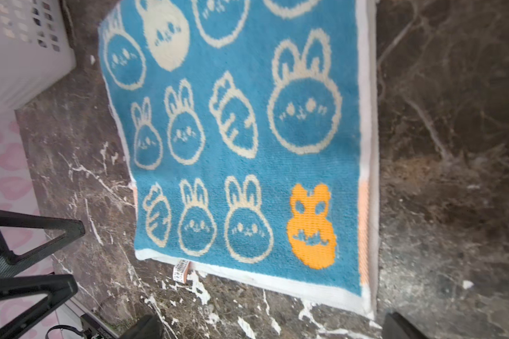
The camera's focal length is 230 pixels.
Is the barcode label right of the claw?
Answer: No
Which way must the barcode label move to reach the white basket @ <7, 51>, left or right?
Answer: Left
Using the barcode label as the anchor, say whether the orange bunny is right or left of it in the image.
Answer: Right
